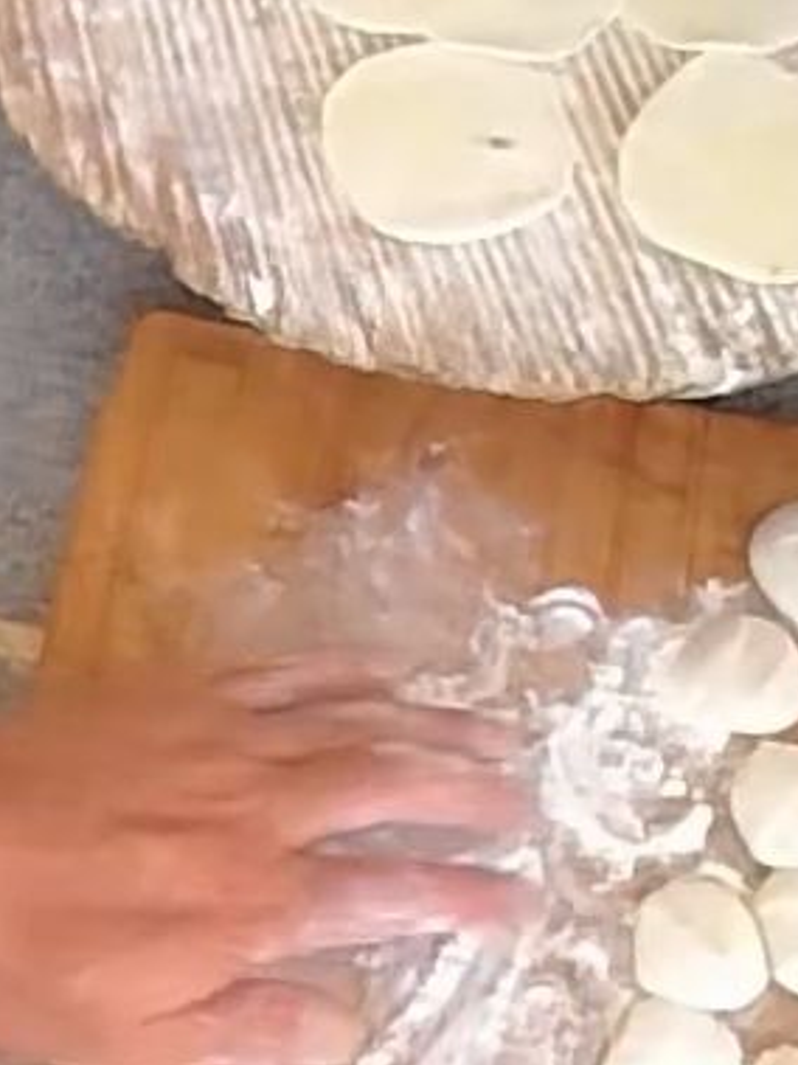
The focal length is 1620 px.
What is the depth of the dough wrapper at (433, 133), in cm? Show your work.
Endpoints: (319, 144), (576, 144)
Real span ≈ 7.5 cm
Span in pixels = 576 - 319 = 257 px
Distance from the camera = focal length · real span / span in pixels = 1620 · 7.5 / 257 = 47.3 cm
